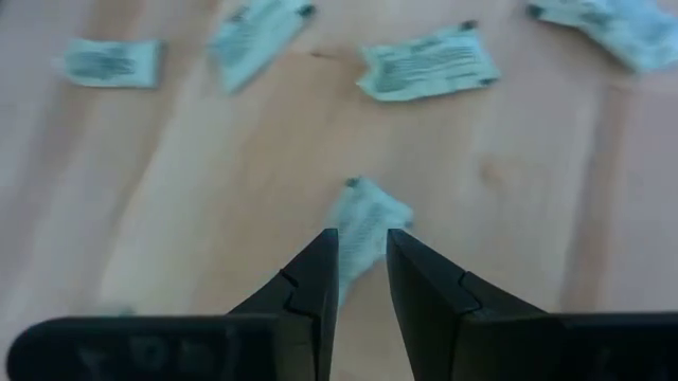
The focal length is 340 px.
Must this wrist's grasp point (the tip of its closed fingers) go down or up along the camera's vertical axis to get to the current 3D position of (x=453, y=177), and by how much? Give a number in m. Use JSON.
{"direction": "up", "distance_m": 0.023}

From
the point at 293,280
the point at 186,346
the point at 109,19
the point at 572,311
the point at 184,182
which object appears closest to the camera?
the point at 186,346

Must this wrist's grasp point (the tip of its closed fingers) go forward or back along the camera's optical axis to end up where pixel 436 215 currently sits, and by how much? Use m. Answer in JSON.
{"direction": "forward", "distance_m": 0.025}

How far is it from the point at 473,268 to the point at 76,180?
0.597ft

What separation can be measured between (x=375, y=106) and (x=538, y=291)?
94 millimetres

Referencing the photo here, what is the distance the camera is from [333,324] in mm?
91

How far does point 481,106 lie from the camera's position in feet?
0.46

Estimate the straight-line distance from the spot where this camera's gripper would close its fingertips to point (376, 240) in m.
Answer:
0.02

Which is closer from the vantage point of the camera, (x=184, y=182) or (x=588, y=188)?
(x=588, y=188)

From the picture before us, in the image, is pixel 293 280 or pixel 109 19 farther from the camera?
pixel 109 19

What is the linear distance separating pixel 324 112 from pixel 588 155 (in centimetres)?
10.5

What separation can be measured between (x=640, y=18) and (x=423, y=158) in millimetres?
98

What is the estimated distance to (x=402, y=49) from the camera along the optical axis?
0.14 m

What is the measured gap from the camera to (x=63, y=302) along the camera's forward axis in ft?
0.50

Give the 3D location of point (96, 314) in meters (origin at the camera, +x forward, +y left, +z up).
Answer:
(0.147, 0.103, -0.054)

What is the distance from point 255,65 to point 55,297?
0.14m

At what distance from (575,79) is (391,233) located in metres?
0.10

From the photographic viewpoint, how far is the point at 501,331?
4.7 cm

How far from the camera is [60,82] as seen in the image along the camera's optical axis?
179 mm

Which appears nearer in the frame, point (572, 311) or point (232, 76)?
point (572, 311)

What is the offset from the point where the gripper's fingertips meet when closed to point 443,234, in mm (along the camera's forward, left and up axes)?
(23, -30, 1)

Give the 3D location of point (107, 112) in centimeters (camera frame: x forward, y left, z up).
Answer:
(17.0, 11.4, 3.8)

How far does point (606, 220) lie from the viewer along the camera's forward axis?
0.406 ft

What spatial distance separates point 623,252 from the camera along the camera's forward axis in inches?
4.75

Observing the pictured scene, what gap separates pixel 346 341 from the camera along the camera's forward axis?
0.13 metres

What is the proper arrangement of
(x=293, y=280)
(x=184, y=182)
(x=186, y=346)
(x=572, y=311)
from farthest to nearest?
(x=184, y=182) > (x=572, y=311) > (x=293, y=280) > (x=186, y=346)

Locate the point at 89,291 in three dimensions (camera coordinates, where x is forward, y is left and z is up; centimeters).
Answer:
(15.0, 10.9, -4.5)
